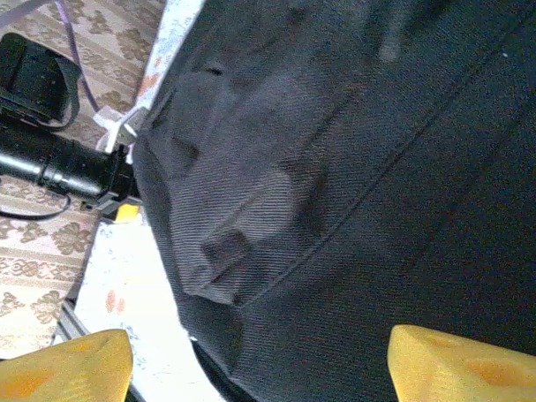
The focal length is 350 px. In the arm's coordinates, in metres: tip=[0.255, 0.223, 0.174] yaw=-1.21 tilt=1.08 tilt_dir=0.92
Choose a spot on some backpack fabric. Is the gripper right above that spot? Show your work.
Backpack fabric: at (335, 158)
Spot straight below the gripper: (346, 345)
Error right in the image ≈ 0.007 m, ignoring height (the point only appears left of the landing spot because of the viewpoint)
Error up in the image ≈ 0.073 m
Image right, in the arm's axes = (cos(yaw), sin(yaw)) = (cos(-1.21), sin(-1.21)) = (0.353, -0.936)
Image up, in the arm's axes = (-sin(yaw), cos(yaw)) = (0.936, 0.353)
Move = error right · image right + error up · image up = 0.007 · (0.353, -0.936) + 0.073 · (0.936, 0.353) = (0.071, 0.019) m
New position = tip + move = (0.255, 0.223) + (0.071, 0.019) = (0.326, 0.242) m
Distance to move = √(0.071² + 0.019²) = 0.073 m
Lined up (within 0.02 m)? 0.073 ≥ 0.02, so no
